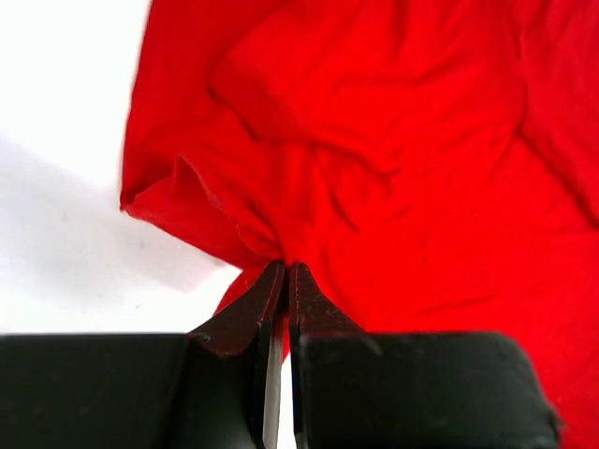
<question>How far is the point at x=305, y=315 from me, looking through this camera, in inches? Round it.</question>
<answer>Depth: 4 inches.</answer>
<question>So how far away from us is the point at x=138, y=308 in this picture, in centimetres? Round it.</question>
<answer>I'd say 26 centimetres.</answer>
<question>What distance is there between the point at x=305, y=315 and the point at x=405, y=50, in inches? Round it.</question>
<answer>I'd say 9 inches.</answer>
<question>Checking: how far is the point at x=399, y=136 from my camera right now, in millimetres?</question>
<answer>I'd say 261 millimetres.</answer>
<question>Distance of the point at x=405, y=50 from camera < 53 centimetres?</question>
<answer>yes</answer>
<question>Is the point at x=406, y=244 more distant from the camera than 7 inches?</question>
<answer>yes</answer>
